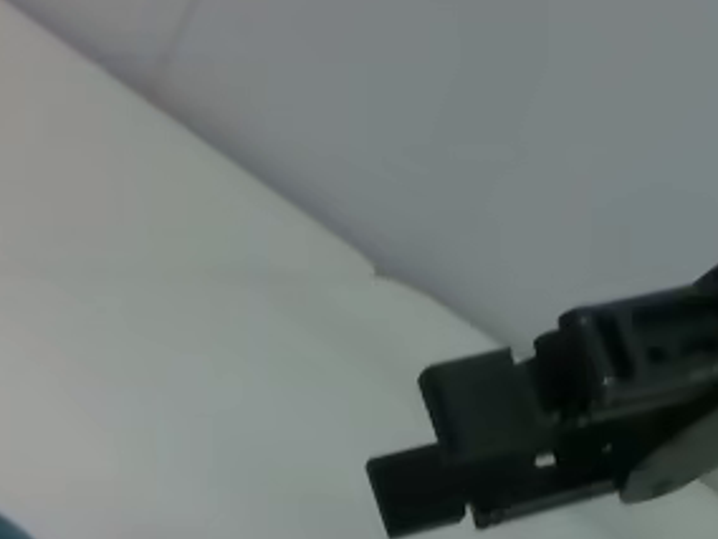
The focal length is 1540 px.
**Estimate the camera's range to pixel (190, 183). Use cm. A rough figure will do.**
It's 79 cm away.

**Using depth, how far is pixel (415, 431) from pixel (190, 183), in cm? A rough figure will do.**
23 cm or so.

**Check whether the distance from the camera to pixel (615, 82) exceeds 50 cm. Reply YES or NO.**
YES

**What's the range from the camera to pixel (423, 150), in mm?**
That's 836 mm.

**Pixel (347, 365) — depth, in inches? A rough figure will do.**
Around 26 in.

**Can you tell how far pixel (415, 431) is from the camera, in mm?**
Its depth is about 613 mm.

